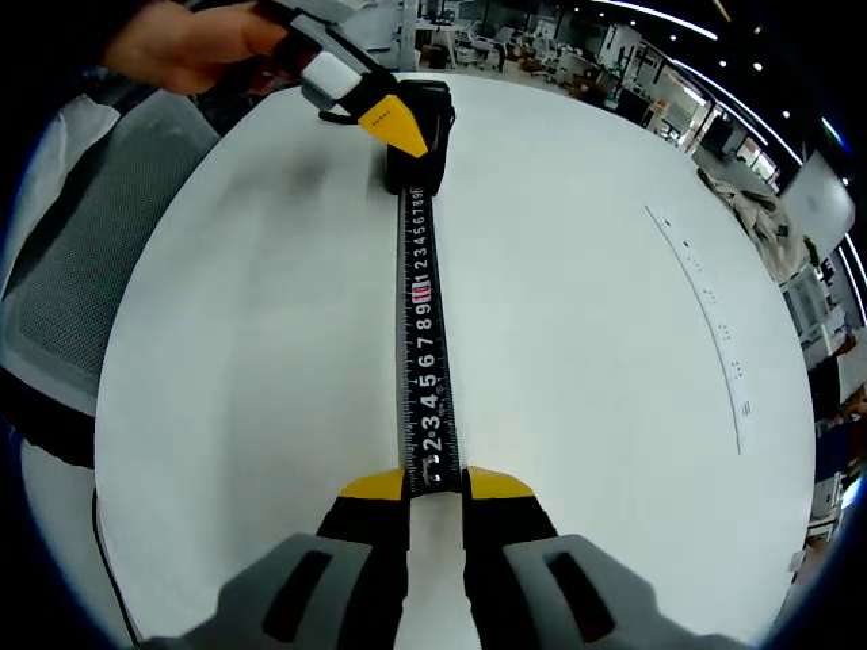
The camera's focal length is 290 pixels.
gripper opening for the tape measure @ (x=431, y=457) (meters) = 0.023
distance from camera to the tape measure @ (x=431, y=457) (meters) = 0.114
